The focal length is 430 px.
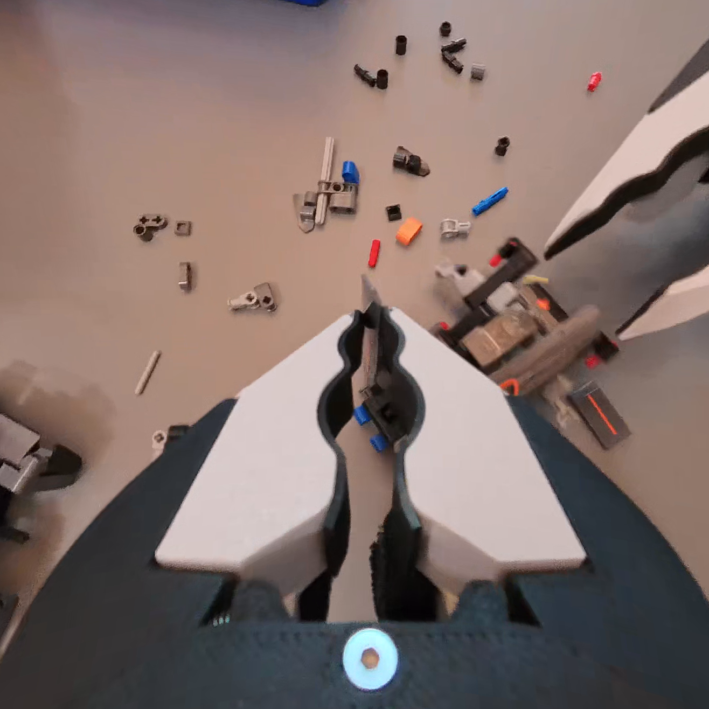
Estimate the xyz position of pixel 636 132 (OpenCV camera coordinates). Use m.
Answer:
(0.117, -0.091, 0.174)

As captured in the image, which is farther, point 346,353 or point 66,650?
point 346,353

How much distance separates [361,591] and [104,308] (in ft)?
0.657

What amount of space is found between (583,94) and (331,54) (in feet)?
0.527

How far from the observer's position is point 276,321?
239 millimetres

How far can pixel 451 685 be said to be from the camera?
0.152 ft

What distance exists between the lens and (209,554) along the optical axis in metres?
0.065

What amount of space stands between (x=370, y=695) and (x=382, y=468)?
173 mm

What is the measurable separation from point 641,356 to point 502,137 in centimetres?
14.7

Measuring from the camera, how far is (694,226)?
24.2 centimetres

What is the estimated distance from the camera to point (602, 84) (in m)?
0.267

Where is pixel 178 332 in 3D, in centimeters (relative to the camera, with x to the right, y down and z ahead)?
(-9.4, -1.1, 24.0)

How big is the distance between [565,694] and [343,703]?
0.024 metres

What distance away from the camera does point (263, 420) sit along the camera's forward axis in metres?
0.089

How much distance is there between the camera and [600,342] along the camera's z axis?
0.193 meters

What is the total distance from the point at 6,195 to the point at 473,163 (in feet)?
0.902

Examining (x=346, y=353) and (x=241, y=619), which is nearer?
(x=241, y=619)

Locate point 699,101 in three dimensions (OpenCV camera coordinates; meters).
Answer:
(0.134, -0.098, 0.163)

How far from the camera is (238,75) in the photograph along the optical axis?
0.278m

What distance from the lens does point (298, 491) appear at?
7.4 cm
